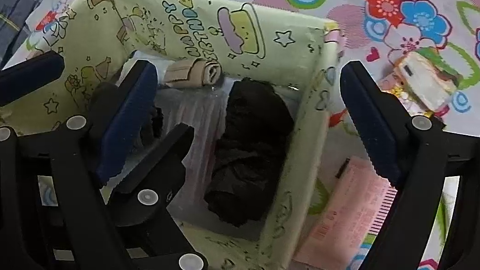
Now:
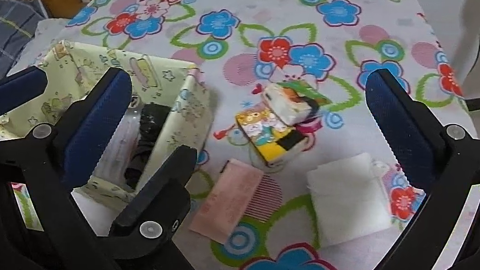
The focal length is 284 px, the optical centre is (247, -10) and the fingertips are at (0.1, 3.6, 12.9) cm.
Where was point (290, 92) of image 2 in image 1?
[433, 65]
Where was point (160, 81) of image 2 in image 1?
[266, 46]
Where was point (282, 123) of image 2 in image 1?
[421, 107]
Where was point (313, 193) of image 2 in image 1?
[446, 198]
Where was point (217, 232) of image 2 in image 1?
[334, 261]
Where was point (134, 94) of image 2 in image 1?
[213, 62]
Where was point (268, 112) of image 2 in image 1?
[399, 91]
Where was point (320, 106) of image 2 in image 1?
[459, 84]
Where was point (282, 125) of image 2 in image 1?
[420, 109]
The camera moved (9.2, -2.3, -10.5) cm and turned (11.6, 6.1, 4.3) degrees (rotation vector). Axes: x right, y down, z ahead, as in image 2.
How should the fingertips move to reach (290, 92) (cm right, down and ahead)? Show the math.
Match in image 1: (433, 65)
Lens distortion: too large to triangulate
Depth by eye ≈ 29.9 cm
Right of the camera ≈ 4.7 cm
Down from the camera ≈ 11.4 cm
Offset = (right, down, depth) - fingertips = (4.7, 11.4, 29.9) - (0.1, 3.6, 12.9) = (4.6, 7.8, 17.0) cm
Between the fingers? no
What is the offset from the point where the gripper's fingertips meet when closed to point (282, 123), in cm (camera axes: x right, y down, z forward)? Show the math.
Match in image 1: (421, 107)
Lens distortion: too large to triangulate
Depth by eye ≈ 28.8 cm
Right of the camera ≈ 3.9 cm
Down from the camera ≈ 14.8 cm
Offset = (right, down, depth) - fingertips = (3.9, 14.8, 28.8) - (0.1, 3.6, 12.9) = (3.8, 11.2, 15.9) cm
Between the fingers? no
